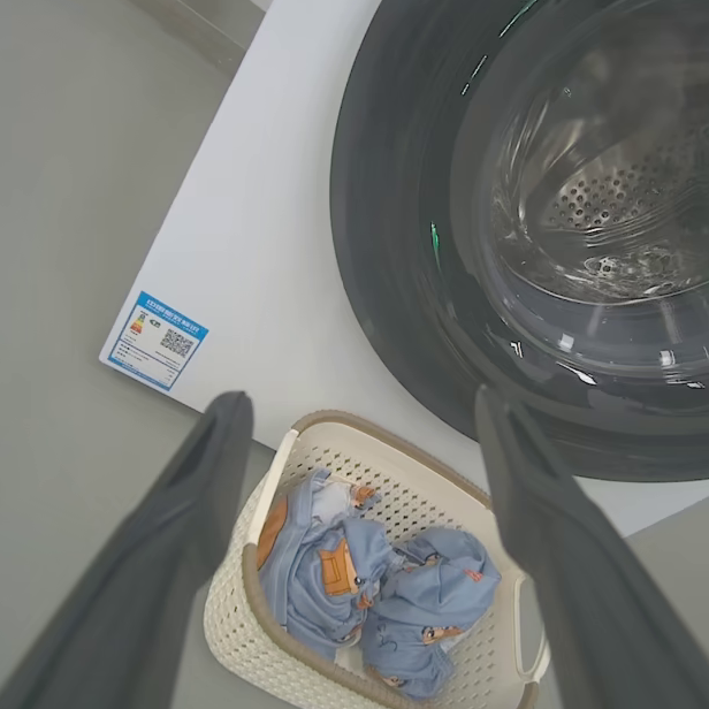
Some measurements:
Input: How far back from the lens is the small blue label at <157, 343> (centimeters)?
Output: Around 51.5 centimeters
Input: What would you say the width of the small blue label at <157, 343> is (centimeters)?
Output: Around 6.5 centimeters
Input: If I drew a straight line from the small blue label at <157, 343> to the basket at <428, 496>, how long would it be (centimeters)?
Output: Around 30.8 centimeters
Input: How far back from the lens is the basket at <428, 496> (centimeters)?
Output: Around 58.4 centimeters
